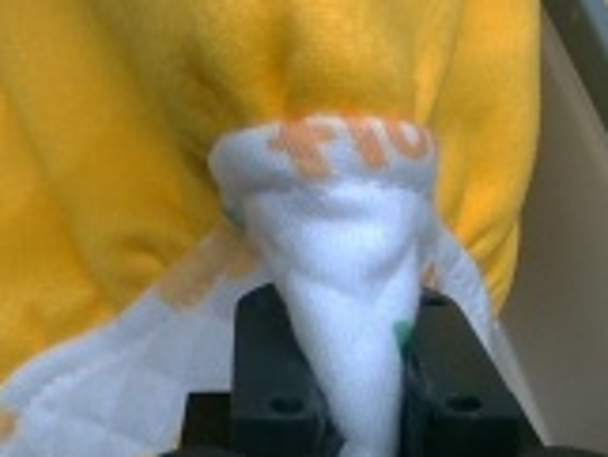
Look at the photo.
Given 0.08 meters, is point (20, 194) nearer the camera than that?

no

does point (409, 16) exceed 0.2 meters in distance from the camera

no

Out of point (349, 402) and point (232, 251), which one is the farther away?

I'd go with point (232, 251).

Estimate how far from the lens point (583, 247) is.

Approximately 0.174 meters.

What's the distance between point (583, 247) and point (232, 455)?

Just about 0.120 meters.

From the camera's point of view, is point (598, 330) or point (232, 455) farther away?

Point (598, 330) is the more distant one.

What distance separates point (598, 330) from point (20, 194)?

The distance is about 0.124 meters.

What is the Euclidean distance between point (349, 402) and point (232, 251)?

Estimated: 0.040 meters.

